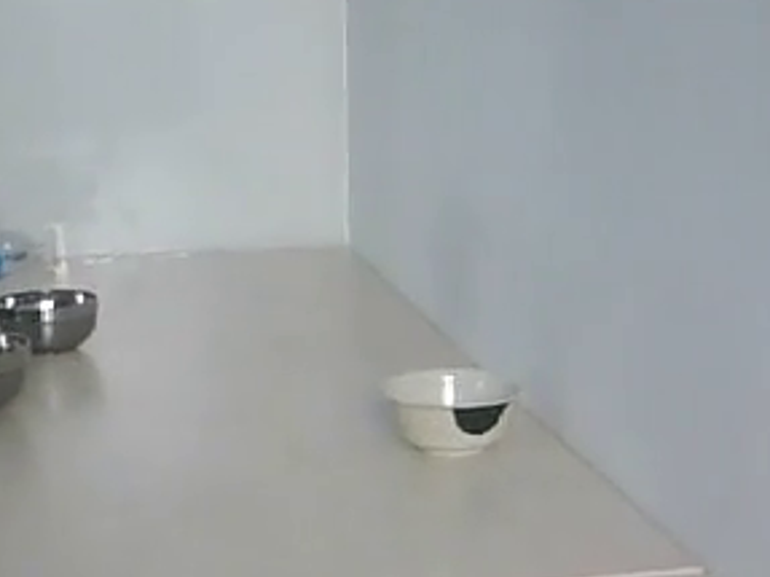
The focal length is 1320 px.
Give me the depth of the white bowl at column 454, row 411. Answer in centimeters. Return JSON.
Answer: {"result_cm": 112.1}
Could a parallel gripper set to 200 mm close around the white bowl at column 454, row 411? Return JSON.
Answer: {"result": true}
